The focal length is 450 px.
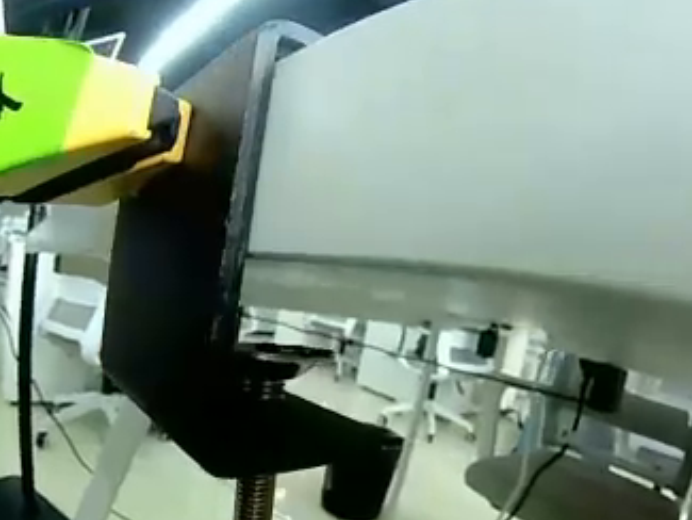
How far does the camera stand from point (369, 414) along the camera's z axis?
107.51 inches

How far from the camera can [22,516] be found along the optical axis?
0.727 m

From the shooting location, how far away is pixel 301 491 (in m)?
1.455

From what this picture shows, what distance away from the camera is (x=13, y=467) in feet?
3.456

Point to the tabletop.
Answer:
(580, 141)

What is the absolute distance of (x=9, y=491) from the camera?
80.9 cm

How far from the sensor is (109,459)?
632mm
